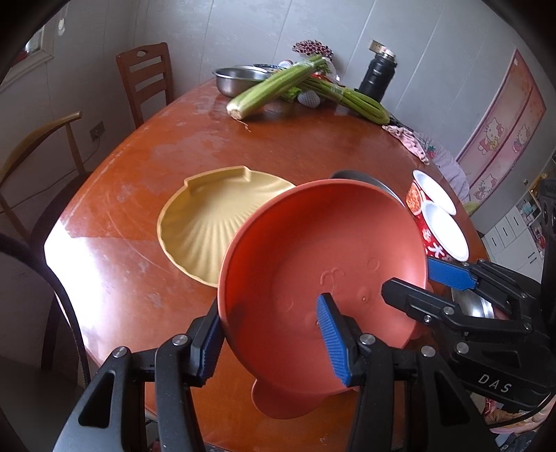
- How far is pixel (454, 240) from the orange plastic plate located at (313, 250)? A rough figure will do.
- approx 28 centimeters
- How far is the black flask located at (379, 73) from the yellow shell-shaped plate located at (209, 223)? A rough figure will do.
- approx 80 centimeters
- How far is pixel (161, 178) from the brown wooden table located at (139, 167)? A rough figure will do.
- approx 5 centimeters
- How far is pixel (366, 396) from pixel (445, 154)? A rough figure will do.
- approx 154 centimeters
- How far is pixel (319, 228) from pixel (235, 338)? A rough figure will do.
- approx 9 centimeters
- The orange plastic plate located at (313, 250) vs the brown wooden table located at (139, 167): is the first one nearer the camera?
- yes
